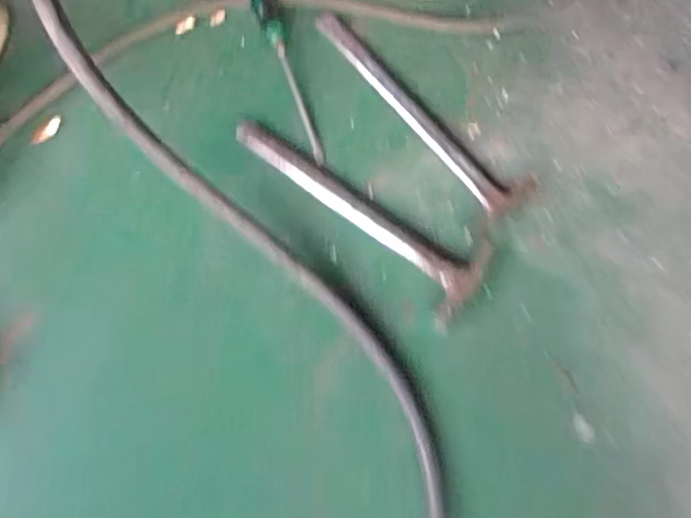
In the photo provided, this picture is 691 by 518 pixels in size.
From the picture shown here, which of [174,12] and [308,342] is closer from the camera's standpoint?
[308,342]

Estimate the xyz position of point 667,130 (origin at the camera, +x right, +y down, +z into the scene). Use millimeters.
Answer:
(359, -143, 620)

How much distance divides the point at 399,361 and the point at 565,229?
0.228 metres

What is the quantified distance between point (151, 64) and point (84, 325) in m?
0.300

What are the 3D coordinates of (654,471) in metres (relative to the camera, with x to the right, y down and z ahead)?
(0.295, 0.202, 0.551)

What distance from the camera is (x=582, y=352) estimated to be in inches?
22.96

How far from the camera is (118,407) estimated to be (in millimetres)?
597

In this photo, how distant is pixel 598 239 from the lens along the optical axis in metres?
0.611

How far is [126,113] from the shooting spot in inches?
20.98

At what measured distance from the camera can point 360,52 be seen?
0.656 metres

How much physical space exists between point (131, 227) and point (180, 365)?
0.510ft

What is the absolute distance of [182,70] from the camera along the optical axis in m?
0.670

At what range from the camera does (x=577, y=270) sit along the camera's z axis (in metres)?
0.604

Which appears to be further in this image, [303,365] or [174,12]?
[174,12]

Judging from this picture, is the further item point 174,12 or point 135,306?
point 174,12

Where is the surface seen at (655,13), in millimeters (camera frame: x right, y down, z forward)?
(381, -301, 676)

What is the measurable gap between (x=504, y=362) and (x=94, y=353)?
16.31 inches

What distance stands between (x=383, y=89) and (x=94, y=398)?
1.441 ft

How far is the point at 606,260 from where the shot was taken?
1.988 feet

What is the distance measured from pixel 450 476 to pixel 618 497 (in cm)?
15.9

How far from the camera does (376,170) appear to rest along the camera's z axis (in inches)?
24.87
